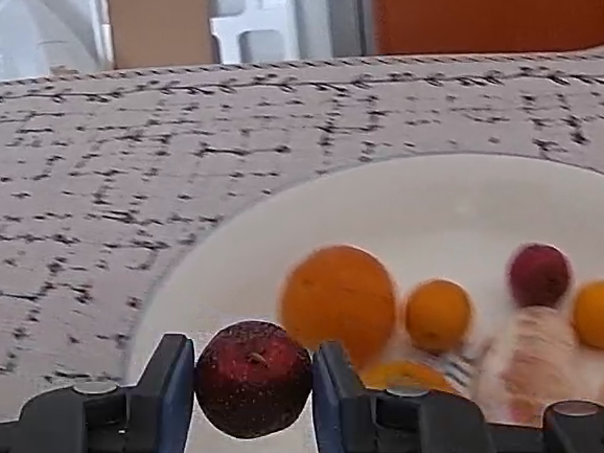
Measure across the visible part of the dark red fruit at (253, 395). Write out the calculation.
True size ≈ 2.0 cm
Opposite edges: (253, 320), (253, 438)
Apparent size = 438 − 320 = 118 px
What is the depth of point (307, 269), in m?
0.263
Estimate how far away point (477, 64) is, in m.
0.473
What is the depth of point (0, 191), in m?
0.410
